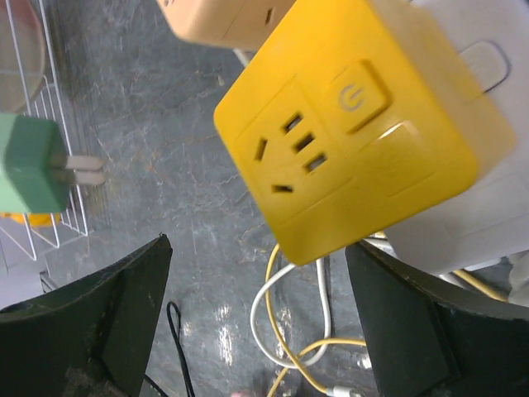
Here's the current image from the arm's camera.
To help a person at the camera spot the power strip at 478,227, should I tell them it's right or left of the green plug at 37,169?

right

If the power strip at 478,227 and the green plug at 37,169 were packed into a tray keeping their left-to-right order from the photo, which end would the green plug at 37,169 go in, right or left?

left

